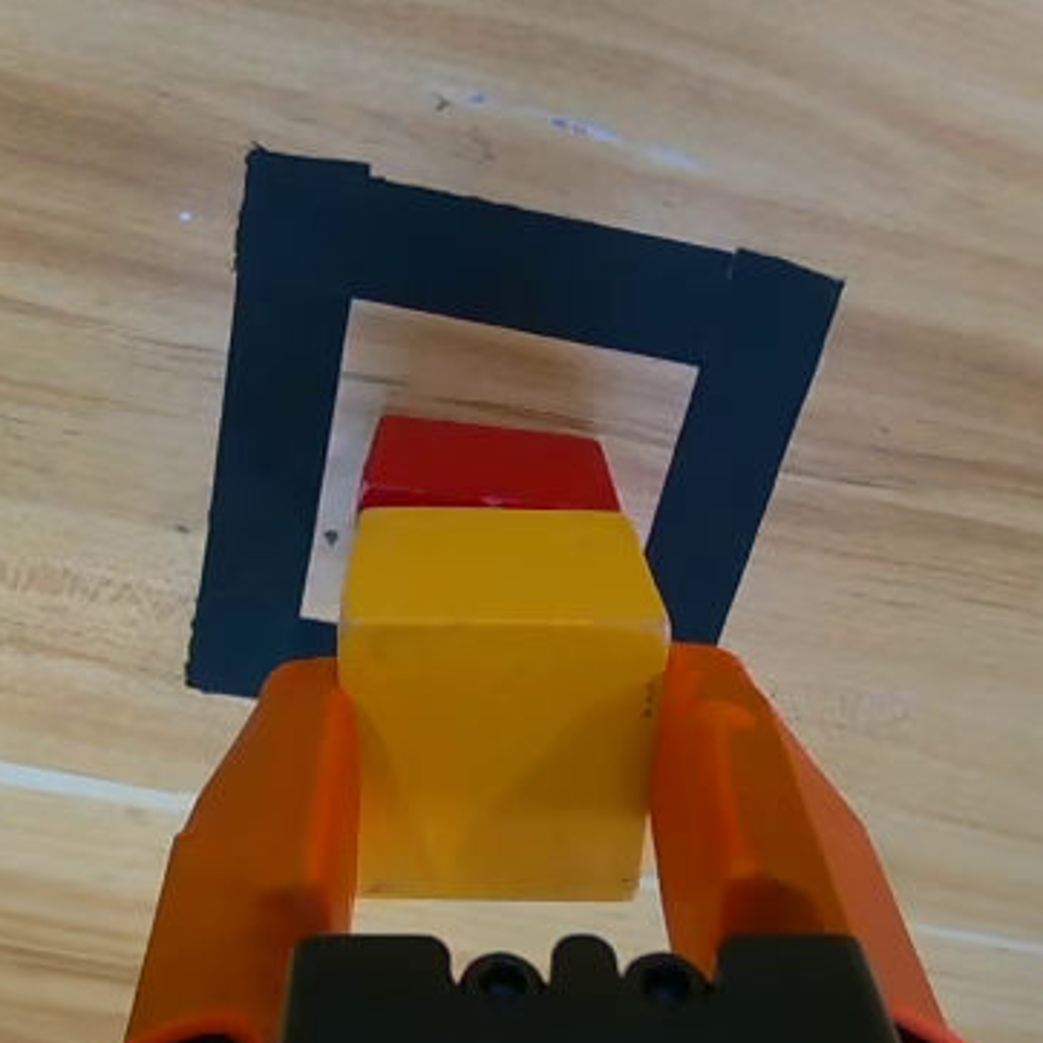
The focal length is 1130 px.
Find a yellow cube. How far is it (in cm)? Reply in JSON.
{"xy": [499, 667], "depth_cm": 13.3}
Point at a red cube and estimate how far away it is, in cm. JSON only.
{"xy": [491, 462], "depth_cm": 18.6}
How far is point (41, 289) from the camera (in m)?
0.19
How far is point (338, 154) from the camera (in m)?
0.18
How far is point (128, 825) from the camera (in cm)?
24.4
